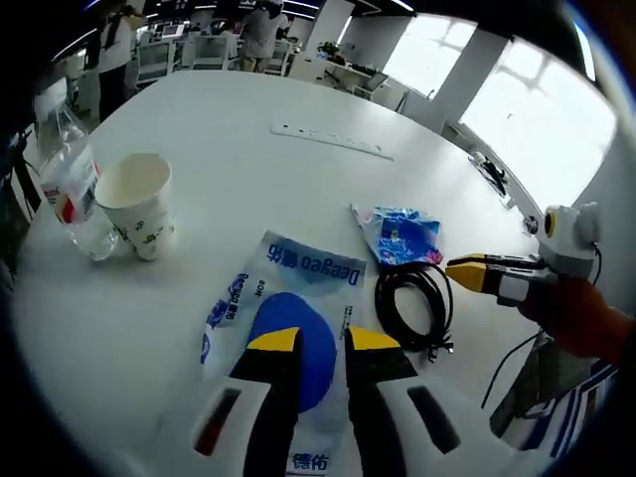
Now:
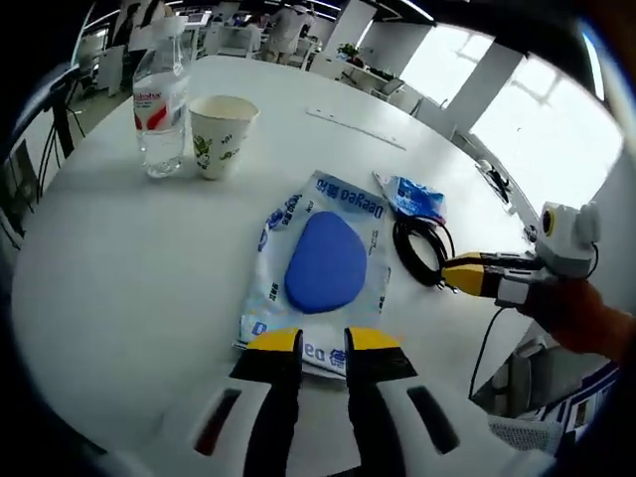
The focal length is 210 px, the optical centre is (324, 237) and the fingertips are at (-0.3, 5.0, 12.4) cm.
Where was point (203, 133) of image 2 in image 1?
[116, 222]
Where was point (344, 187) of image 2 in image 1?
[304, 253]
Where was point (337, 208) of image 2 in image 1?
[297, 281]
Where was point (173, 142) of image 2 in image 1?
[100, 222]
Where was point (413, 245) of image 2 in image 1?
[400, 309]
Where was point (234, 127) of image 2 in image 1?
[143, 210]
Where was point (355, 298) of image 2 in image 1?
[322, 396]
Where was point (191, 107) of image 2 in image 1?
[96, 191]
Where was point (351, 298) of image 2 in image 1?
[316, 399]
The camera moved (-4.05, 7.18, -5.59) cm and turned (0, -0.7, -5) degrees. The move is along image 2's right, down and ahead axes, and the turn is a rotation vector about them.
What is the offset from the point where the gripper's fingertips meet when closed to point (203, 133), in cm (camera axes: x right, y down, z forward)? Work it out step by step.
Match in image 1: (116, 222)
Lens distortion: too large to triangulate
Depth by eye ≈ 15.5 cm
Right of the camera ≈ -11.3 cm
Down from the camera ≈ -9.7 cm
Offset = (right, down, depth) - fingertips = (-11.3, -9.7, 15.5) - (-0.3, 5.0, 12.4) = (-11.0, -14.7, 3.1) cm
Between the fingers? no
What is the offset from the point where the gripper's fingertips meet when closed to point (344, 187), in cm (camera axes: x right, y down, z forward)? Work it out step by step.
Match in image 1: (304, 253)
Lens distortion: small
Without the rotation = (304, 253) rotated by (0, 0.7, 5) degrees = (305, 251)
Parallax in y = 251 - 187 = 64 px
Pixels from centre = 251 - 237 = 14 px
Depth = (focal length · move down - pixels from centre · move ahead) / parallax = (210 · 7.18 - 14 · (-5.59)) / 64 = (1507.8 - (-78.26)) / 64 = 1586.06 / 64 = 24.8 cm
Right of the camera = (x - centre x) · depth / focal length = (344 - 324) · 24.8 / 210 = 2.4 cm
Down from the camera = (y - centre y) · depth / focal length = (187 - 237) · 24.8 / 210 = -5.9 cm
Offset = (right, down, depth) - fingertips = (2.4, -5.9, 24.8) - (-0.3, 5.0, 12.4) = (2.7, -10.9, 12.4) cm
Between the fingers? no
